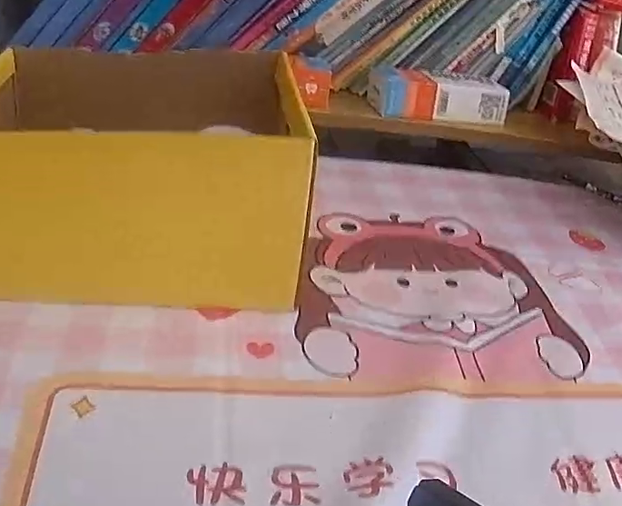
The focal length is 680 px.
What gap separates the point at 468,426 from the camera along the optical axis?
36.4cm

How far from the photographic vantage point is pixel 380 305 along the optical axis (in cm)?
45.8

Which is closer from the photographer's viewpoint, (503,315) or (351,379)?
(351,379)

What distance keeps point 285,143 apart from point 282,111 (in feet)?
0.536

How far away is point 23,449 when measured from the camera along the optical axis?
30.4cm

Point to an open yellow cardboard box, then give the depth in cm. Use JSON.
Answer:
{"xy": [114, 201], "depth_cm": 37.9}

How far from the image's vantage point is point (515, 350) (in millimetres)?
432

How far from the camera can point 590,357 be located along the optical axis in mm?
438

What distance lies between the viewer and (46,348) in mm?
374

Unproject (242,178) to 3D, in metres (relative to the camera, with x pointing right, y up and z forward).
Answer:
(-0.038, 0.042, 0.382)

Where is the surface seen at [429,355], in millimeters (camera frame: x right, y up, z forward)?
(74, -62, 416)

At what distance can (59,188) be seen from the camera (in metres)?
0.370

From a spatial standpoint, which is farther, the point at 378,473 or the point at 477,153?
the point at 477,153

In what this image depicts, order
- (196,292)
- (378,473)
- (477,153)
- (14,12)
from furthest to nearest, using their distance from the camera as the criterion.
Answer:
1. (477,153)
2. (14,12)
3. (196,292)
4. (378,473)

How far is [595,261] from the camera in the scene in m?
0.562

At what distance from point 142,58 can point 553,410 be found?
414 millimetres

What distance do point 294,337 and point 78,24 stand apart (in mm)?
456

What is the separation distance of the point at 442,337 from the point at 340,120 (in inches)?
12.40
